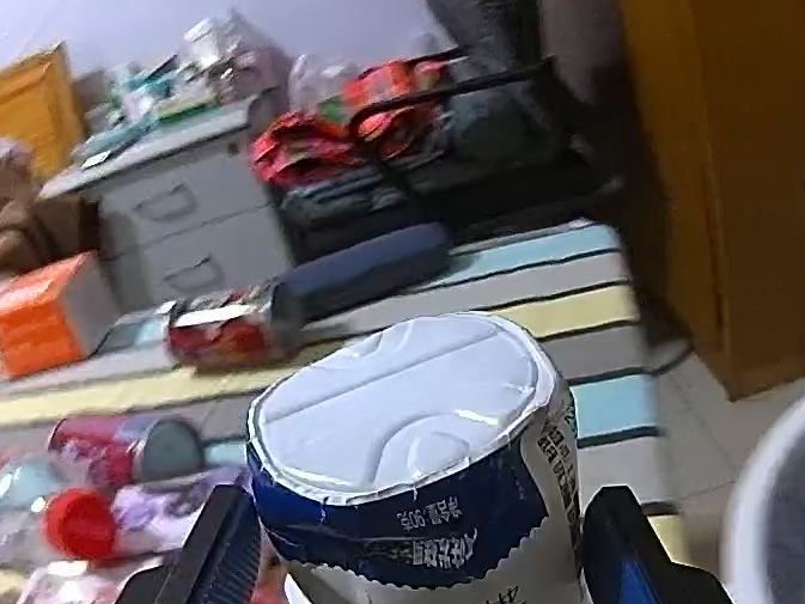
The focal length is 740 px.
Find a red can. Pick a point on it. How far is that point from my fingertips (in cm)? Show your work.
Where the fingertips would meet: at (417, 526), depth ≈ 12.9 cm
Red can: at (254, 324), depth ≈ 45.5 cm
Forward = object depth − fingertip depth = 45.5 − 12.9 = 32.6 cm
Right of the fingertips ≈ -9.9 cm
Down from the fingertips ≈ -3.6 cm
Straight-line distance = √(forward² + right² + down²) = √(32.6² + (-9.9)² + (-3.6)²) = 34.3 cm
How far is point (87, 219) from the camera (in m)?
1.152
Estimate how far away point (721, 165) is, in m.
0.899
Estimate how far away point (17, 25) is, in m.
1.454
